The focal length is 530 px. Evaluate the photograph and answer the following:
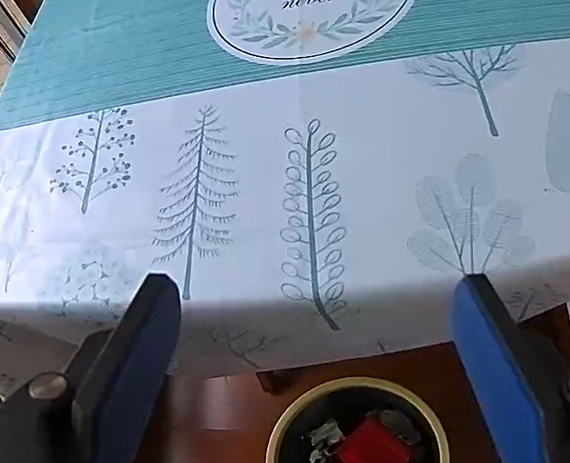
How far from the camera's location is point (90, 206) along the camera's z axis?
0.392 metres

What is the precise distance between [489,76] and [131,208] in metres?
0.284

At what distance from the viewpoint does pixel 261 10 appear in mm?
444

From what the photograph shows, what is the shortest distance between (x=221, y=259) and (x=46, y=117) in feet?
0.837

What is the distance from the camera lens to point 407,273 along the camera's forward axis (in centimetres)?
30.2

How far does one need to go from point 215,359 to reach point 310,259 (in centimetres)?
15.5

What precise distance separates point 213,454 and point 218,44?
0.773 m

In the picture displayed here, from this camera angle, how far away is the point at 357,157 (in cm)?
34.7

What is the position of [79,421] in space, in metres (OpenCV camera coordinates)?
(-0.036, 0.034, 0.082)

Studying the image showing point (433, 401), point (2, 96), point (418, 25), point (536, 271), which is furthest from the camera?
point (433, 401)

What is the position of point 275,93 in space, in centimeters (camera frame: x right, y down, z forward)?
(-0.8, -10.7, 39.3)

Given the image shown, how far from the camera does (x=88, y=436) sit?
81mm

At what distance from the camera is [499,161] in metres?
0.316

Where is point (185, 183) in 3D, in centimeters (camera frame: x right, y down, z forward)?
(-7.3, -3.4, 37.6)

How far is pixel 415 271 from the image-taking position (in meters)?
0.301

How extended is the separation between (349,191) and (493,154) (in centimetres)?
9.9

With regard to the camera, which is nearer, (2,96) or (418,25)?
(418,25)

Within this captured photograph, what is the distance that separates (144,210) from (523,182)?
0.870 ft

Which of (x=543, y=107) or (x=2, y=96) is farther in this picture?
(x=2, y=96)

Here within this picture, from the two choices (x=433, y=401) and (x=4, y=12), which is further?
(x=4, y=12)

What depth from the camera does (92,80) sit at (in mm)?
464

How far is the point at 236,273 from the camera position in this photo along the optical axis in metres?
0.332

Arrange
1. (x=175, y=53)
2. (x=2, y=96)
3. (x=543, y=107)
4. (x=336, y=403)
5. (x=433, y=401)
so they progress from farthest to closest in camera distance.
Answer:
1. (x=433, y=401)
2. (x=336, y=403)
3. (x=2, y=96)
4. (x=175, y=53)
5. (x=543, y=107)
